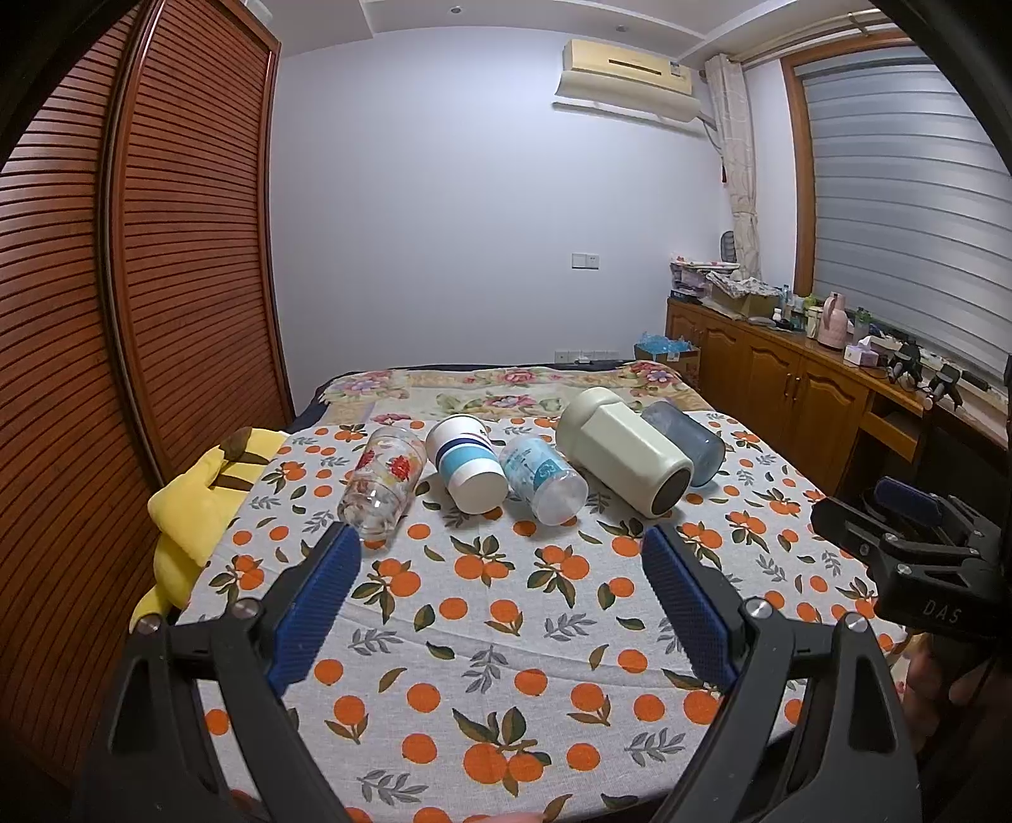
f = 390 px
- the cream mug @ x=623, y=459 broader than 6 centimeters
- Yes
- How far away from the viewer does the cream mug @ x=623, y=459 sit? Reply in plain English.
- In camera coordinates, the cream mug @ x=623, y=459 has a depth of 34.5 centimeters.
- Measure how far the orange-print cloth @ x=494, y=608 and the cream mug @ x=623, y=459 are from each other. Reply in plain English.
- A straight line from the orange-print cloth @ x=494, y=608 to the cream mug @ x=623, y=459 would be 17.6 centimeters long.
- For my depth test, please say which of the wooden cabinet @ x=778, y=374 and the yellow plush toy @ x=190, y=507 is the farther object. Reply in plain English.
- Given the wooden cabinet @ x=778, y=374 and the yellow plush toy @ x=190, y=507, the farther one from the lens is the wooden cabinet.
